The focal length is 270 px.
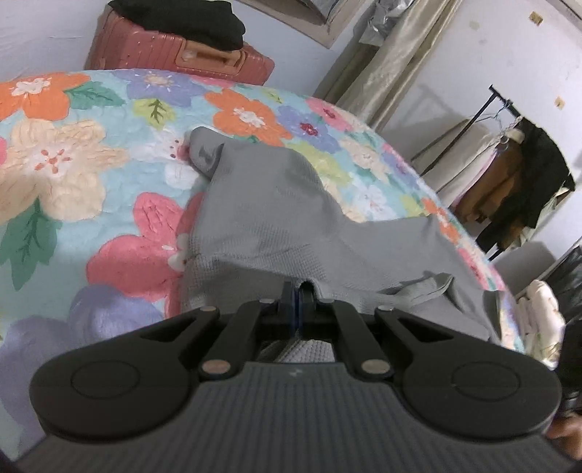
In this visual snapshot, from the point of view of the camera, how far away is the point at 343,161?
534mm

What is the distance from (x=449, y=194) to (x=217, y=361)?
3.779 ft

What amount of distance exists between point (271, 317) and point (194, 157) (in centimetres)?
23.8

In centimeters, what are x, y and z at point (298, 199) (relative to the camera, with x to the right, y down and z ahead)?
(0.5, -3.1, 31.1)

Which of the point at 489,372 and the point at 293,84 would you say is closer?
the point at 489,372

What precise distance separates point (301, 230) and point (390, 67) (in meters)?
1.11

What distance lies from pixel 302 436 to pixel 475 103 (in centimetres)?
159.5

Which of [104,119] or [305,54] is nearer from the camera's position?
[104,119]

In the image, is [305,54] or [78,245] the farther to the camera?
[305,54]

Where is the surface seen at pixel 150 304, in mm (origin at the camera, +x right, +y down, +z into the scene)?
(-101, 55, 167)

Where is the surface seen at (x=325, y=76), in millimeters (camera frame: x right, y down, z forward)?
(162, -792, 1281)

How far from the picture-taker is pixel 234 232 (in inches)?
8.91

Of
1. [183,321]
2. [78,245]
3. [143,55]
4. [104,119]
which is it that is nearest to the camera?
[183,321]

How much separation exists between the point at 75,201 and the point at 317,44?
47.80 inches

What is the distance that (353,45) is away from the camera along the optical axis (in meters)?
1.15

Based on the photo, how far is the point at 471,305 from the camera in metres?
0.40

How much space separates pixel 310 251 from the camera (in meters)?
0.26

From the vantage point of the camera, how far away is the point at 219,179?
25.8 cm

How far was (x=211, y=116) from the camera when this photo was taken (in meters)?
0.36

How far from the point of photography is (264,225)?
25.1 centimetres

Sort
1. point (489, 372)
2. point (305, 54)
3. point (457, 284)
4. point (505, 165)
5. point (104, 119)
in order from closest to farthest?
point (489, 372), point (104, 119), point (457, 284), point (505, 165), point (305, 54)

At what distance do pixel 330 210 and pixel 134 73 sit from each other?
0.37 m

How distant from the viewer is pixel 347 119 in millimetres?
795
